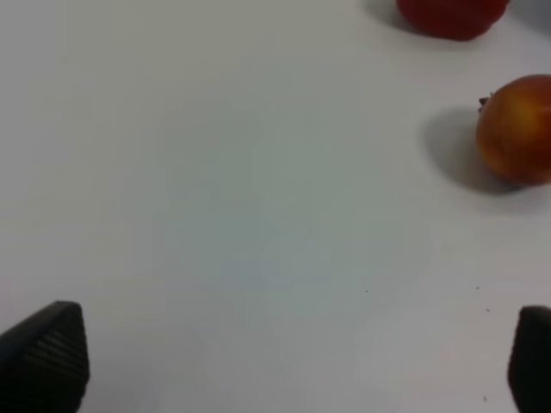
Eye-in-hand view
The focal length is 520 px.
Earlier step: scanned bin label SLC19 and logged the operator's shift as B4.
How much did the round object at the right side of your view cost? Can't tell from the photo.
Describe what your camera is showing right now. A pale, nearly empty surface is in view, with a rounded reddish-orange object at the right, part of a red object at the top right, and dark gripper tips in the two lower corners.
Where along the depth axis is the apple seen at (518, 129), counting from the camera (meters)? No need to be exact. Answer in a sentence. The depth is 0.37 m.
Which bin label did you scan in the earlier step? SLC19
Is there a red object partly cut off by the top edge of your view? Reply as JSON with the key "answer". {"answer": "yes"}
